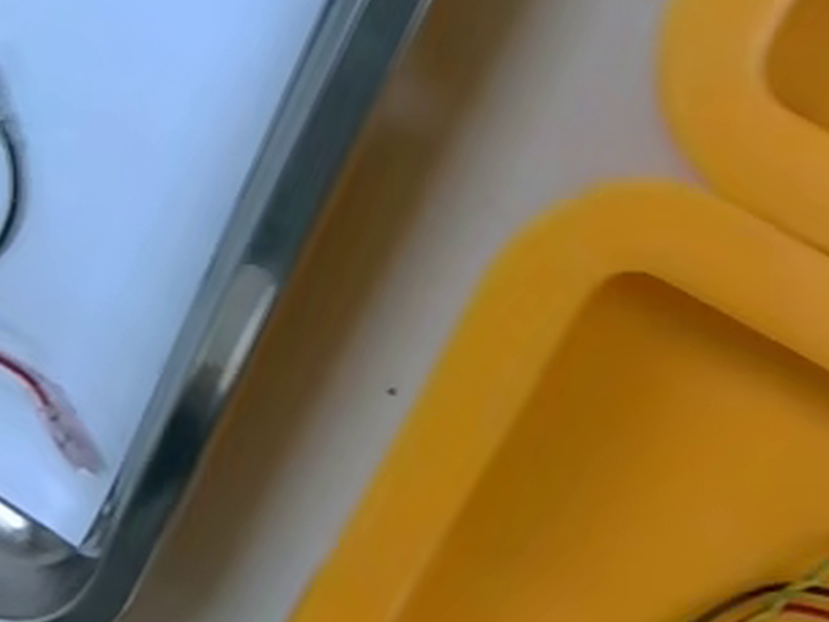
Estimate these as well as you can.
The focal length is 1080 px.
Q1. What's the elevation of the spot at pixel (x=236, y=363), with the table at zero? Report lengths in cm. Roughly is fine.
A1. 3 cm

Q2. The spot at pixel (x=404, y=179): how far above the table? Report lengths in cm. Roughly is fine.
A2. 0 cm

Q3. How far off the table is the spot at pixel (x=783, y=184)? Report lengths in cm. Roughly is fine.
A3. 7 cm

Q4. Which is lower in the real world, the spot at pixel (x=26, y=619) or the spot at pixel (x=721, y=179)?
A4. The spot at pixel (x=26, y=619)

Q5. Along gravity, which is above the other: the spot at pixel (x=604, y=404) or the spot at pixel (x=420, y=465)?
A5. The spot at pixel (x=420, y=465)

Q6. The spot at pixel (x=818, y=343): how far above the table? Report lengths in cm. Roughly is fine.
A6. 7 cm

